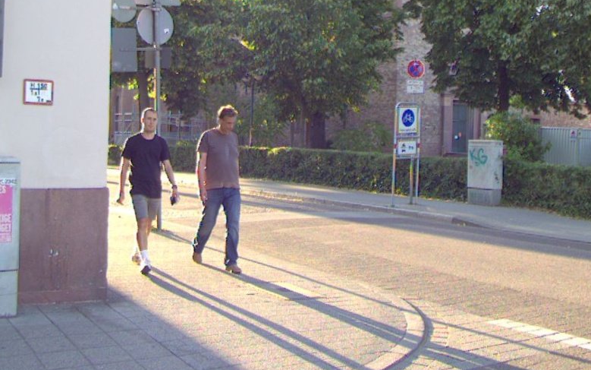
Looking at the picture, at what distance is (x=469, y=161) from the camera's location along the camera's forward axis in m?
17.7

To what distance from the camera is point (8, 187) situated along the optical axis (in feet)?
18.4

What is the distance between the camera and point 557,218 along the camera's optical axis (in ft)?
48.1

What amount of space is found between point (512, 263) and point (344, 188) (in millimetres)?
10942

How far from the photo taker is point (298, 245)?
34.6ft

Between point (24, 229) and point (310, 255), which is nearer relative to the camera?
point (24, 229)

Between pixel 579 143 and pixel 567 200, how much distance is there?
36.2m

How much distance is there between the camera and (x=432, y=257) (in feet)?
31.6

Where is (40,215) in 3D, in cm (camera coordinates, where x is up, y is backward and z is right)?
(-24, -610, -211)

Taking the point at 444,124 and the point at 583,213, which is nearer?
the point at 583,213

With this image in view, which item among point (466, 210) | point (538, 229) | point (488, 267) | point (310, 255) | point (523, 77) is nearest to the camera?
point (488, 267)

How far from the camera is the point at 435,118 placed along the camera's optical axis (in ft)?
212

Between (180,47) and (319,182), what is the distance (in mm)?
14156

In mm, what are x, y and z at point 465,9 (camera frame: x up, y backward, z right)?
(8845, -39287, 8899)

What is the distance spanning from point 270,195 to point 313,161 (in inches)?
206

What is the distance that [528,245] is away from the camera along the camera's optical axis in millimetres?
10706

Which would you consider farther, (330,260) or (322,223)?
(322,223)

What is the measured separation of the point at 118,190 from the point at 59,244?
6.14 ft

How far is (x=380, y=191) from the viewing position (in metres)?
19.0

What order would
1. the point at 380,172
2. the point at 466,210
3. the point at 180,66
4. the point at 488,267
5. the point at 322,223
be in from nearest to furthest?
the point at 488,267 < the point at 322,223 < the point at 466,210 < the point at 380,172 < the point at 180,66

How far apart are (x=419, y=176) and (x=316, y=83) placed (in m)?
5.86

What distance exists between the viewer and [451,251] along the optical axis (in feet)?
33.3

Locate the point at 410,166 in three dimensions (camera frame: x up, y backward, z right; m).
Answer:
(0.48, -19.63, 2.95)
